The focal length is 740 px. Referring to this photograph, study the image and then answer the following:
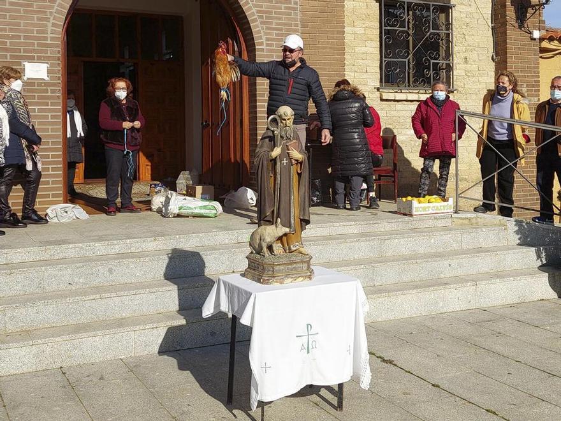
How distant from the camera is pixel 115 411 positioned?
4477 millimetres

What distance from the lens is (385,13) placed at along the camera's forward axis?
11.0m

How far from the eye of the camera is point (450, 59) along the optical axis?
11531 mm

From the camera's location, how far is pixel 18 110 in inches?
300

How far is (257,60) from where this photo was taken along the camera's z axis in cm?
966

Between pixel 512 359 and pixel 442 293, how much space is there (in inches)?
55.8

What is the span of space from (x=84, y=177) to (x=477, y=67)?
23.3 feet

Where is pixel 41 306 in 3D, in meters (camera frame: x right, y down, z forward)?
(-1.79, 0.72, 5.55)

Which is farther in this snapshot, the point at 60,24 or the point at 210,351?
the point at 60,24

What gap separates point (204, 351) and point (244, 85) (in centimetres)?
516

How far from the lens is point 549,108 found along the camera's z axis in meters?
8.72

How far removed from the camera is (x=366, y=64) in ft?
35.4

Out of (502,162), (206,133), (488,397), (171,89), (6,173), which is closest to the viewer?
(488,397)

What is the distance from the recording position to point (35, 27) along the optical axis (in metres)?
8.47

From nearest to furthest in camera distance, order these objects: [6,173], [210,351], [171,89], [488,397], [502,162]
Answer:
[488,397]
[210,351]
[6,173]
[502,162]
[171,89]

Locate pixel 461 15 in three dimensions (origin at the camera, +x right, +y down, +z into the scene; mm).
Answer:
(2835, -3044, 11578)

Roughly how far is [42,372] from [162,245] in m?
1.97

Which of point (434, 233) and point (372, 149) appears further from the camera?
point (372, 149)

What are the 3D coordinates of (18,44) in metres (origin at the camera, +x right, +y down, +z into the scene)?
(-2.97, -1.87, 8.39)

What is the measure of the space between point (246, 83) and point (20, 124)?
3.41 metres

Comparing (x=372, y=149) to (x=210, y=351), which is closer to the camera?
(x=210, y=351)

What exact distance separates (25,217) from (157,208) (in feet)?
5.25

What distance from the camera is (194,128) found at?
13.0m
